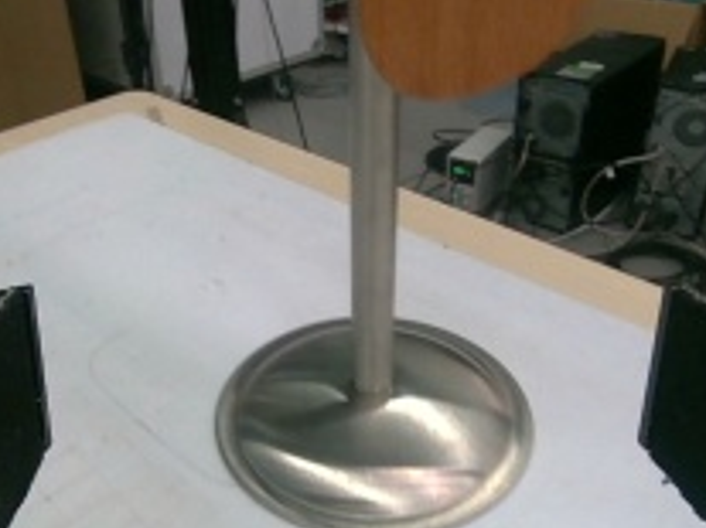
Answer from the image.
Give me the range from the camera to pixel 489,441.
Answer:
33.4 centimeters
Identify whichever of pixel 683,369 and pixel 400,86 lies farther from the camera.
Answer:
pixel 400,86
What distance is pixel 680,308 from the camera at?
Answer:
9.6 centimeters
